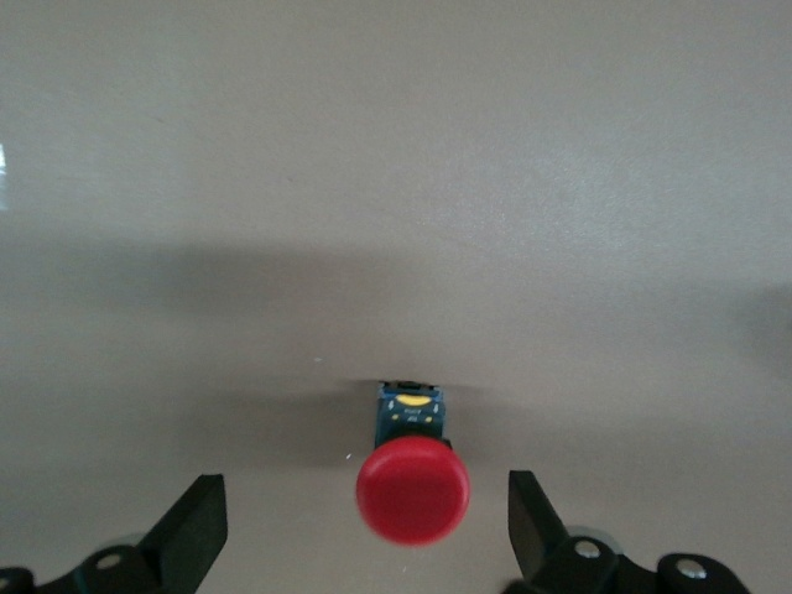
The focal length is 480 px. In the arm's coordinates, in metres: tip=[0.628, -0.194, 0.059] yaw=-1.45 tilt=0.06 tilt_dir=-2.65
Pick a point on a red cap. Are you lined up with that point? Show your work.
Red cap: pixel (413, 489)
Where the gripper would land: (369, 483)
Offset right in the image ≈ 0.015 m
Offset up in the image ≈ -0.003 m
Image right, in the arm's axes = (cos(yaw), sin(yaw)) = (cos(-1.45), sin(-1.45)) = (0.121, -0.993)
Image up, in the arm's axes = (-sin(yaw), cos(yaw)) = (0.993, 0.121)
Move = offset right * image right + offset up * image up = 0.015 * (0.121, -0.993) + (-0.003) * (0.993, 0.121) = (-0.001, -0.015) m
New position = tip + move = (0.628, -0.194) + (-0.001, -0.015) = (0.627, -0.209) m
Length of the move = sqrt((-0.001)^2 + (-0.015)^2) = 0.015 m
Lined up (within 0.02 m)? 0.015 < 0.02, so yes
